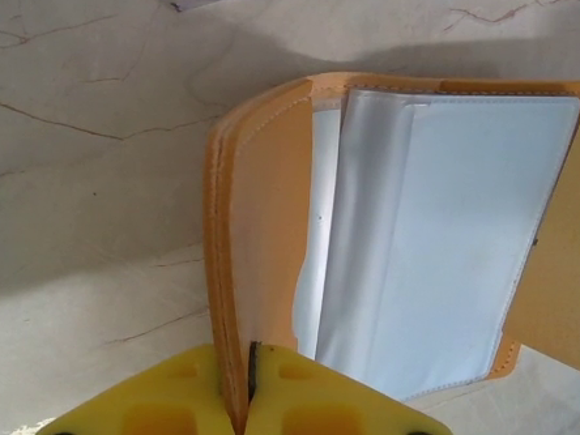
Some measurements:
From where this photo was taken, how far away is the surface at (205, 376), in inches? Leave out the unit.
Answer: 3.1
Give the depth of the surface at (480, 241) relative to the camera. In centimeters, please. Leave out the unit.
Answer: 14.6
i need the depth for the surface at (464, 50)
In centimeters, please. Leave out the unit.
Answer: 14.1
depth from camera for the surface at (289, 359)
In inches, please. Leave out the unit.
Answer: 3.3
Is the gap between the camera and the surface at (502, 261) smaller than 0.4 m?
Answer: yes
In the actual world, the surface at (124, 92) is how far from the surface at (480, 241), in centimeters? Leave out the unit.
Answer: 10.2
